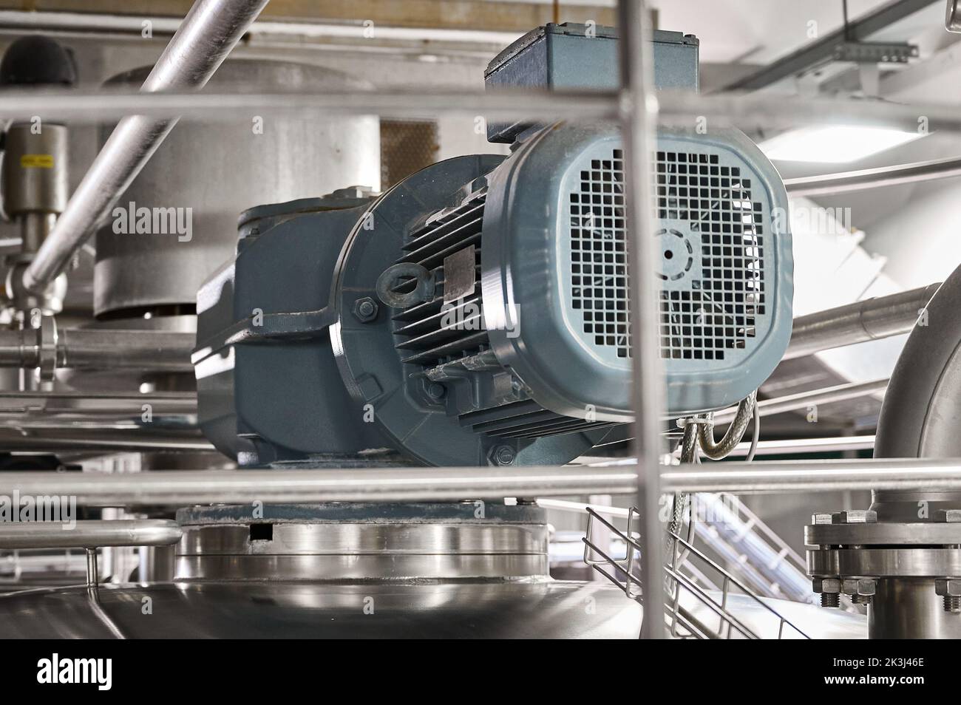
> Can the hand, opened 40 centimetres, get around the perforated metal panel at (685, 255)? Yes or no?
yes
